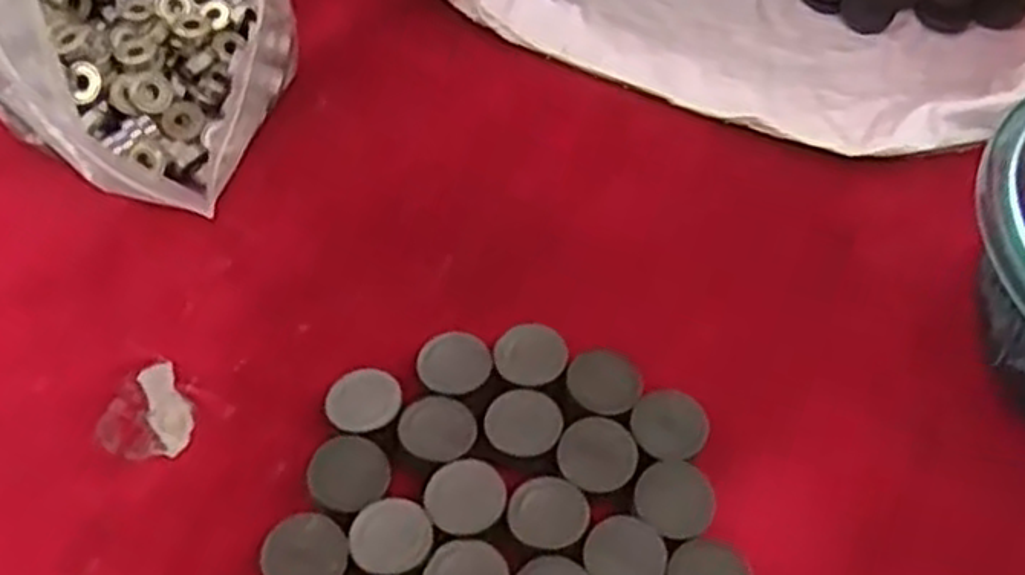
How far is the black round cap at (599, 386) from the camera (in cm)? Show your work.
Opposite edges: (565, 382), (642, 382)
Real span ≈ 3.4 cm
Span in pixels = 642 − 565 = 77 px
Focal length ≈ 1000 px
Distance from the camera = focal length × real span ÷ span in pixels = 1000 × 3.4 ÷ 77 = 44.2 cm
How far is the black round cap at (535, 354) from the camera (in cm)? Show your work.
Opposite edges: (492, 354), (568, 354)
Real span ≈ 3.4 cm
Span in pixels = 568 − 492 = 76 px
Distance from the camera = focal length × real span ÷ span in pixels = 1000 × 3.4 ÷ 76 = 44.7 cm
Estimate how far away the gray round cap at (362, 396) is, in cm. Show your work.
Opposite edges: (324, 401), (402, 401)
Real span ≈ 3.4 cm
Span in pixels = 402 − 324 = 78 px
Distance from the camera = focal length × real span ÷ span in pixels = 1000 × 3.4 ÷ 78 = 43.6 cm
